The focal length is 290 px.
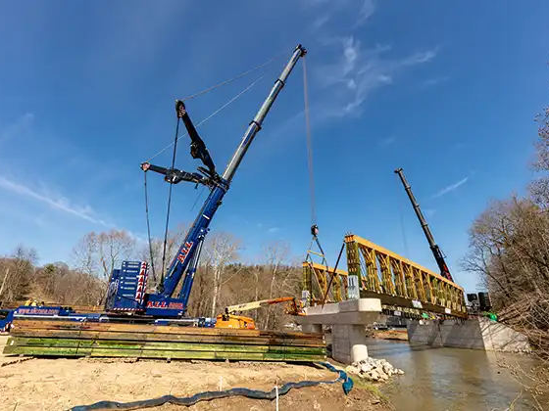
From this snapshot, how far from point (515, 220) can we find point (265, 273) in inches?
1108

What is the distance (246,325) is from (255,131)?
13.4 meters

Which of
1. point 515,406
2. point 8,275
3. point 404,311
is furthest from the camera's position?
point 8,275

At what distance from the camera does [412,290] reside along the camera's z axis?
72.3 feet

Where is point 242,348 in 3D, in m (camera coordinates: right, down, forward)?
(-1.42, 6.33, 12.74)

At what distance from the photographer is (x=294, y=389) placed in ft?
27.3

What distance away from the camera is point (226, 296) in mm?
40727

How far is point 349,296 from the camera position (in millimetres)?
16005

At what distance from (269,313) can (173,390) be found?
32404mm

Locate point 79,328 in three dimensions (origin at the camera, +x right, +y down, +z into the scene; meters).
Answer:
(-8.17, 5.16, 11.93)

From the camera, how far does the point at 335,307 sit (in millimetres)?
17391

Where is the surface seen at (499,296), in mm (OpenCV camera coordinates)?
(27648, 11298, 36522)

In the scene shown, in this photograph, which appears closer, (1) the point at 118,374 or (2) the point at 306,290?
(1) the point at 118,374

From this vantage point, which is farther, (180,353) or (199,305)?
(199,305)

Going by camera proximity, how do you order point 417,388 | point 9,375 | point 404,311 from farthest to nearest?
1. point 404,311
2. point 417,388
3. point 9,375

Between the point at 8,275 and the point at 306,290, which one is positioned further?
the point at 8,275

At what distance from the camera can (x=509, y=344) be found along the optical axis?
94.2ft

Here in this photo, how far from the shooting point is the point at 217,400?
6.99m

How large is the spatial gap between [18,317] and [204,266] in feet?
79.0

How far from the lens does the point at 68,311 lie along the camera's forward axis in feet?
52.9

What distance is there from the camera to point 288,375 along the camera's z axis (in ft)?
35.5

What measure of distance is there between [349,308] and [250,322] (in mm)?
5850

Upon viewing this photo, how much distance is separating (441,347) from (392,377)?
24.9 metres
